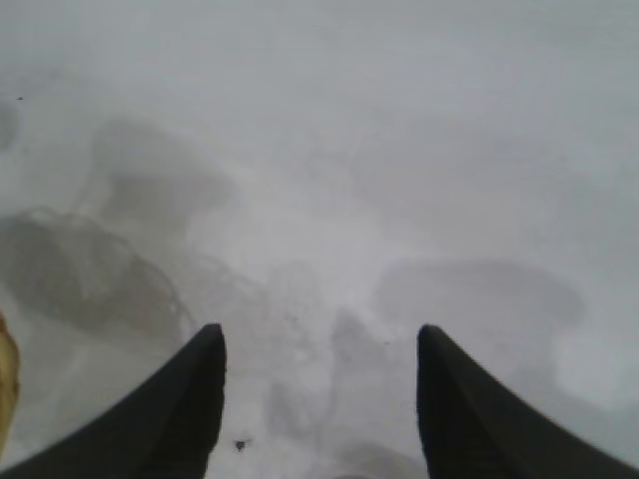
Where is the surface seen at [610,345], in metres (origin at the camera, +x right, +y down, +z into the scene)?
(0.117, 0.048, 0.210)

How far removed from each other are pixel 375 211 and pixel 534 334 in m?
0.089

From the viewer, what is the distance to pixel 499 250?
22.9 cm

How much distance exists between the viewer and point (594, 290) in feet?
0.707

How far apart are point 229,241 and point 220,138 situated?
0.059 metres

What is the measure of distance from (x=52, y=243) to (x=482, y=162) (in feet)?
0.784

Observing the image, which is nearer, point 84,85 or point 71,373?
point 71,373

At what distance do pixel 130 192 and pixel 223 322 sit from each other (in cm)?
9.5

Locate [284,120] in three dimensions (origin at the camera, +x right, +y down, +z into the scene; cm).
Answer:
(-2.1, -5.8, 27.4)

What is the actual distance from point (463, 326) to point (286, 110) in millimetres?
143

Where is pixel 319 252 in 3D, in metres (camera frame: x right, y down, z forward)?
(-0.002, 0.012, 0.252)

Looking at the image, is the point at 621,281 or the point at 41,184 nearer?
the point at 621,281

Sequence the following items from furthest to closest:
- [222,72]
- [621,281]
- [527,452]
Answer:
[222,72]
[621,281]
[527,452]

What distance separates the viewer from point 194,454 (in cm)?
9.7

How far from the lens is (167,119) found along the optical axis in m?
0.294

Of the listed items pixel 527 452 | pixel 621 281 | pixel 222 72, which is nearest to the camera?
pixel 527 452

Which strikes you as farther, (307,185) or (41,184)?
(41,184)

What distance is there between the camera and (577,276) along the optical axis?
218mm

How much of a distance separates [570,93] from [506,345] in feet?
0.389

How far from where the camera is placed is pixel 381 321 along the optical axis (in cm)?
23.6

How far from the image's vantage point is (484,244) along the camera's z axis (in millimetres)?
231

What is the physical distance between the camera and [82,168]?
30.2cm

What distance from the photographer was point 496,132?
241 mm
